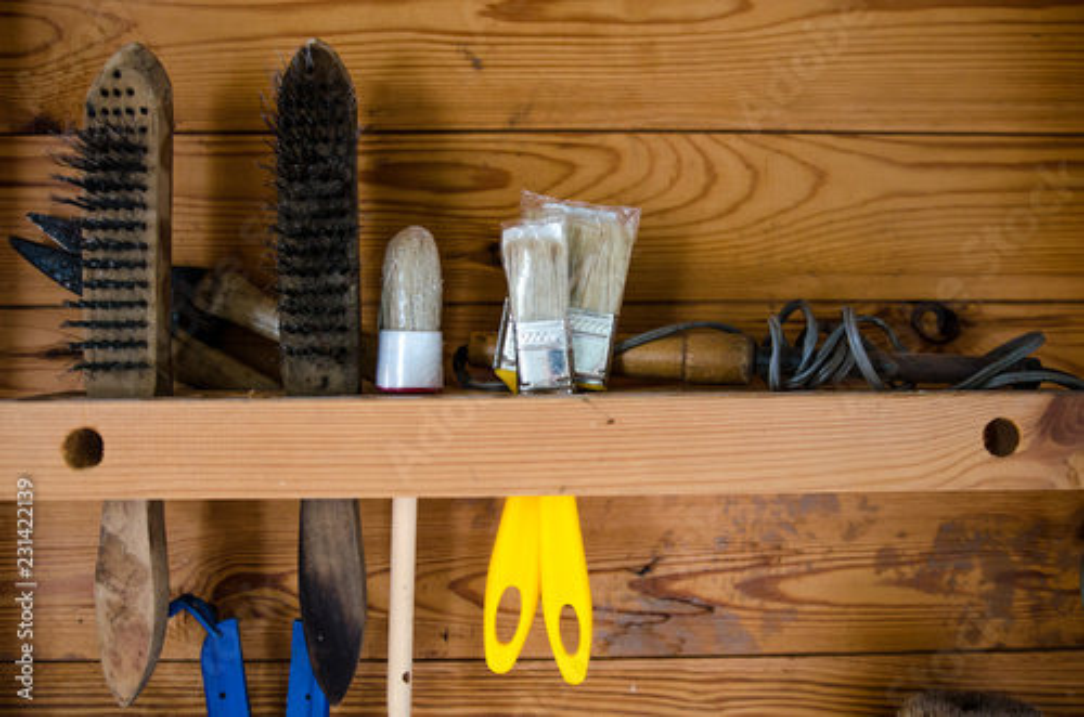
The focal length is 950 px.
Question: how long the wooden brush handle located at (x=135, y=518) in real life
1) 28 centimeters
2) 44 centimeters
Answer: 1

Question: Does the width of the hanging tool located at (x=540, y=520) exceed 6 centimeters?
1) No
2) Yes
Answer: 1

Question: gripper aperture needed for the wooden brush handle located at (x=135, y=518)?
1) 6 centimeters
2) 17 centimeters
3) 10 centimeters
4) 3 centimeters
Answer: 4

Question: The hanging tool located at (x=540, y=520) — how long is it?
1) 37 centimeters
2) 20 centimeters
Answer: 2

